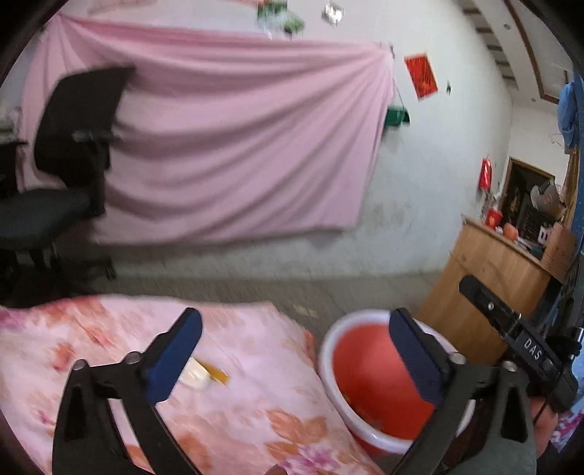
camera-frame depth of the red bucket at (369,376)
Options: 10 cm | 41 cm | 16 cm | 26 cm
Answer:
41 cm
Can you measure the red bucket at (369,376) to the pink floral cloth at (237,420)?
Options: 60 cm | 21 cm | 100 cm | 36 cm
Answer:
36 cm
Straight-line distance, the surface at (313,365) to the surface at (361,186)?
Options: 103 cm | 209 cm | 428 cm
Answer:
103 cm
